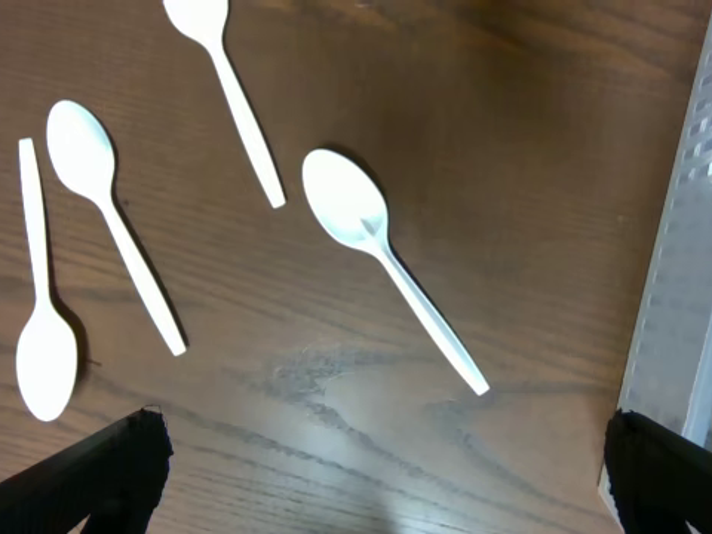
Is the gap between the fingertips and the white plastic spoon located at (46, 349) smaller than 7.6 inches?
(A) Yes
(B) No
(B)

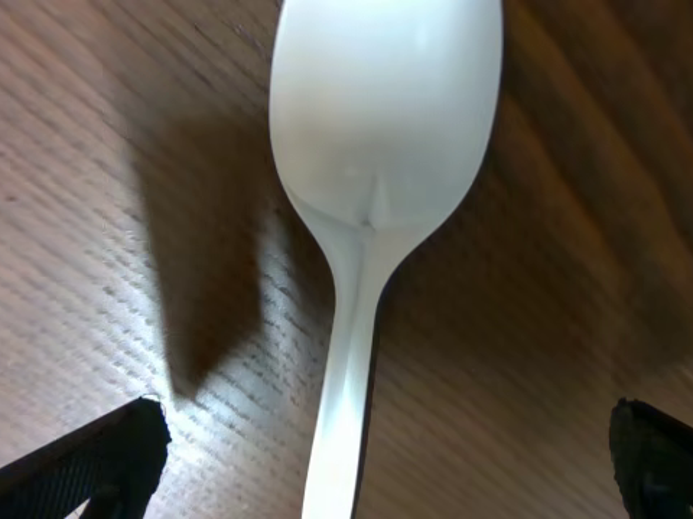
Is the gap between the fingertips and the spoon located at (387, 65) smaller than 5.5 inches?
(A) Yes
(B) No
(A)

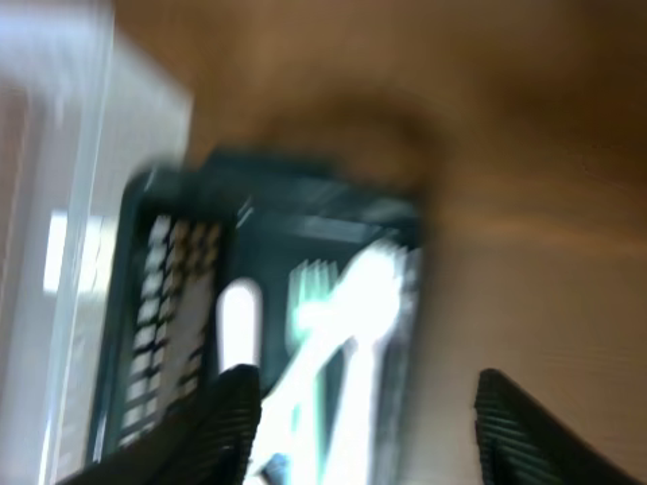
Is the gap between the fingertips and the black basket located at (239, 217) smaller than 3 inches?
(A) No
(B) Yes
(A)

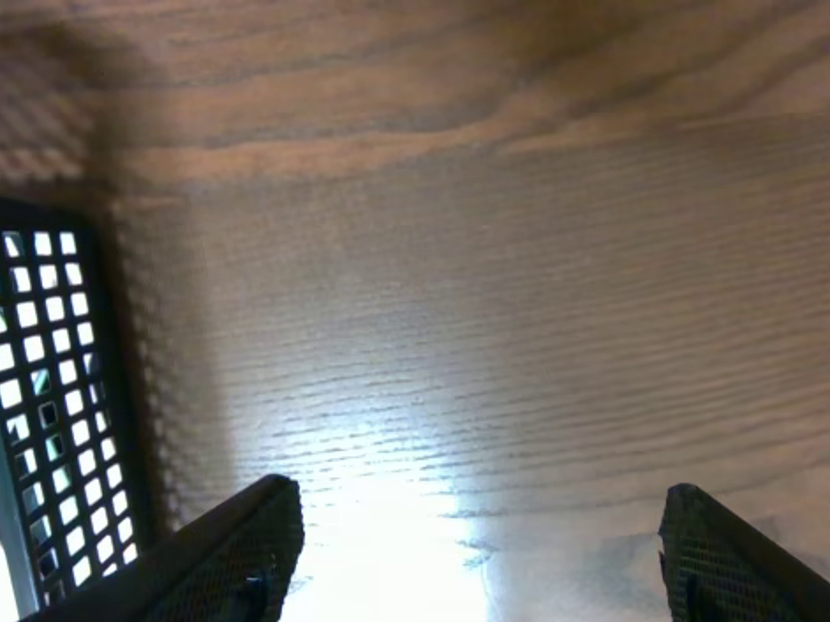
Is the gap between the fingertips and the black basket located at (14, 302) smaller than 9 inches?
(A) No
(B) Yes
(B)

